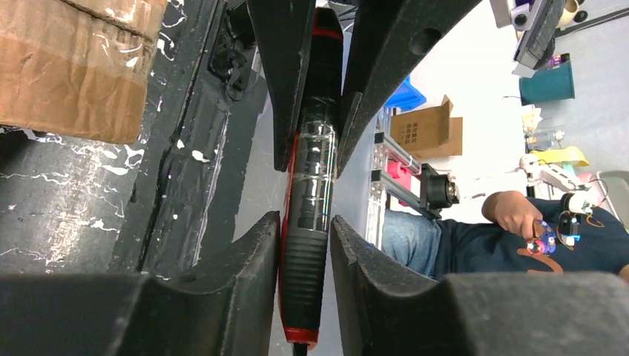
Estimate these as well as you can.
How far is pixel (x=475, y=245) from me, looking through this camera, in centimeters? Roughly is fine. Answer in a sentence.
The camera sees pixel (x=475, y=245) at a depth of 99 cm.
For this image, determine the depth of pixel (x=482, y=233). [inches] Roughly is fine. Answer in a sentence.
Pixel (x=482, y=233) sits 39 in from the camera.
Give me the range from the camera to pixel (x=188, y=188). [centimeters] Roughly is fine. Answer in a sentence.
The distance between the lens and pixel (x=188, y=188) is 43 cm.
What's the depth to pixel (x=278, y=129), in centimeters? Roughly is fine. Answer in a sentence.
From where the picture was taken, pixel (x=278, y=129) is about 13 cm away.
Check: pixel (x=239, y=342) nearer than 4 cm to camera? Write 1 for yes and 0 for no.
0
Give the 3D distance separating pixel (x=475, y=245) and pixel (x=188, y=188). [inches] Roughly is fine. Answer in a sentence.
distance from pixel (x=475, y=245) to pixel (x=188, y=188) is roughly 35 in
